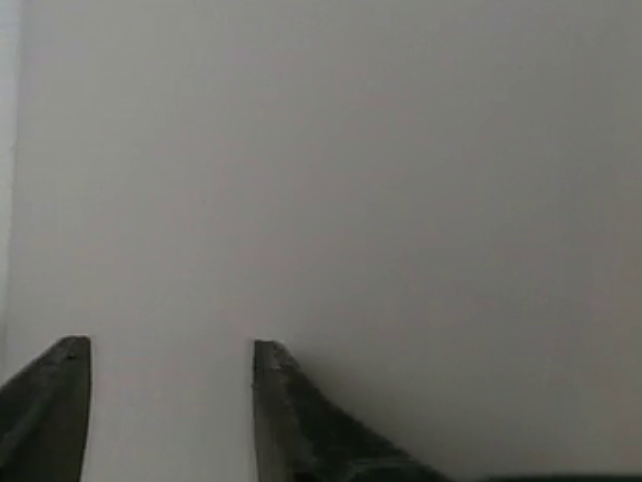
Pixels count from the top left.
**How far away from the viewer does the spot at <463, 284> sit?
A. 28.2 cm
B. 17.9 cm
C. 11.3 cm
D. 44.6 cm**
C

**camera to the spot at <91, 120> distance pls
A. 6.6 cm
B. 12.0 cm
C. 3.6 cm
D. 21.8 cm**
D

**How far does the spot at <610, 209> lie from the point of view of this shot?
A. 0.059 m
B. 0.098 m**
B

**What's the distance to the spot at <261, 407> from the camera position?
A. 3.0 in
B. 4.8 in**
B

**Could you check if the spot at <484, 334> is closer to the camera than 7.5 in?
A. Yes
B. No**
A

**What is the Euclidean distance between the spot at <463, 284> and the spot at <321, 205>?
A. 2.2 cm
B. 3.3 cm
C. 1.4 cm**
B

